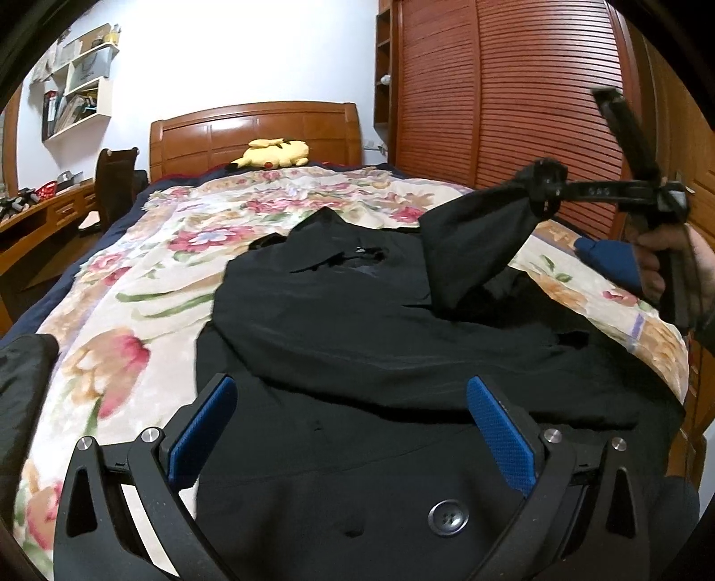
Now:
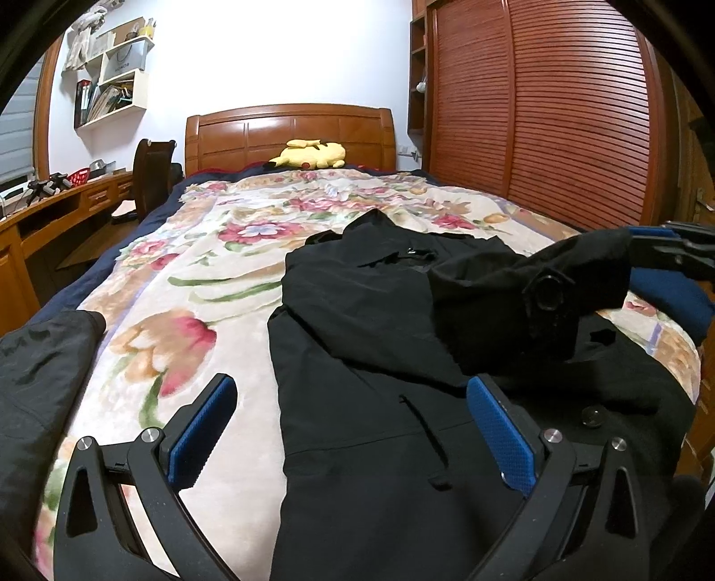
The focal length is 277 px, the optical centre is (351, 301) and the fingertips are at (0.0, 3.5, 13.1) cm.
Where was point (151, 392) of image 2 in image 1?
[92, 414]
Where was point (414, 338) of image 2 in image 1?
[339, 350]
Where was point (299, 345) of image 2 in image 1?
[219, 364]
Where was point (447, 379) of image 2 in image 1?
[376, 396]
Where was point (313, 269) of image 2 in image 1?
[237, 281]
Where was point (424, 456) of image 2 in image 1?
[332, 492]
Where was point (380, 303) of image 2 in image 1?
[307, 313]
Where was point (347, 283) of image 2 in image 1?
[269, 293]
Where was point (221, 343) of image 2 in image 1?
[153, 363]
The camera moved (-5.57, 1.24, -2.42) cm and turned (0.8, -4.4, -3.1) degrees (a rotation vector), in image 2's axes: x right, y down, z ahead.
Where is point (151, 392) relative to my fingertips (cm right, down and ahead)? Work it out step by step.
In image 1: (92, 414)
Lens distortion: too large to triangulate
Depth: about 20.0 cm
Right of the camera: about -18.8 cm
Down from the camera: about 8.6 cm
From the fingertips = (right, down, depth) - fingertips = (-18.8, 8.6, 20.0) - (0.0, 3.5, 13.1) = (-18.8, 5.1, 6.9) cm
Between the fingers? no
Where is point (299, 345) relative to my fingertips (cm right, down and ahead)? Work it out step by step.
In image 1: (219, 364)
Lens distortion: too large to triangulate
Depth: about 26.1 cm
Right of the camera = (x - centre x) * depth / focal length = (299 - 351) * 26.1 / 277 = -4.9 cm
Down from the camera = (y - centre y) * depth / focal length = (345 - 301) * 26.1 / 277 = 4.1 cm
From the fingertips = (right, down, depth) - fingertips = (-4.9, 4.1, 26.1) - (0.0, 3.5, 13.1) = (-4.9, 0.6, 13.0) cm
Between the fingers? no
